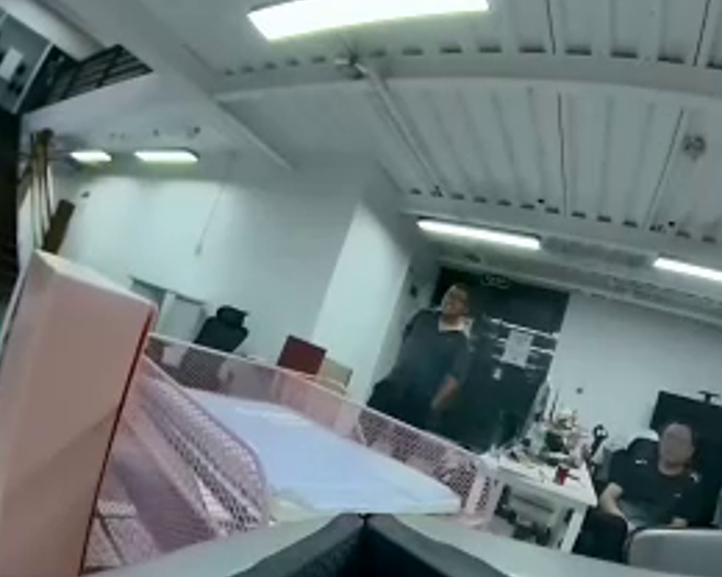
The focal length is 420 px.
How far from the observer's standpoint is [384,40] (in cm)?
234.8

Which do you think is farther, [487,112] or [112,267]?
[112,267]

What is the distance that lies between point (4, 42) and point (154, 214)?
602.9 centimetres

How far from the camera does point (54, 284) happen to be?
0.638 feet

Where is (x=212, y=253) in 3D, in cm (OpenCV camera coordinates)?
(-159.2, -38.1, 435.2)

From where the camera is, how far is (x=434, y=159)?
361.8cm

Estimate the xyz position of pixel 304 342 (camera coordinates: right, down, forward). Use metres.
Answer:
(-0.494, 0.469, 3.583)

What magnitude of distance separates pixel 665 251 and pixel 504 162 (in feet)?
5.43

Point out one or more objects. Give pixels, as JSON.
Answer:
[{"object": "organizer", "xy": [170, 467]}]

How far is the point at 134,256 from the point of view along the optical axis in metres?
4.81

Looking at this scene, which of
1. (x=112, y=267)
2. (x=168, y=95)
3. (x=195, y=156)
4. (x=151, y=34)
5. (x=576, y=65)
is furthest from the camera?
(x=112, y=267)

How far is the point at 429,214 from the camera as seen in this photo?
423.4 centimetres

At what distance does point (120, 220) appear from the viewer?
5.12 metres

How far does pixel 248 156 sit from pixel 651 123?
12.633ft

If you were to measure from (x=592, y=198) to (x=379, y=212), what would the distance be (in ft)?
6.51

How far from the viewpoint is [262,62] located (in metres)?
2.93

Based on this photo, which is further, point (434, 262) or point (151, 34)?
point (434, 262)

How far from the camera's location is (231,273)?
164.68 inches
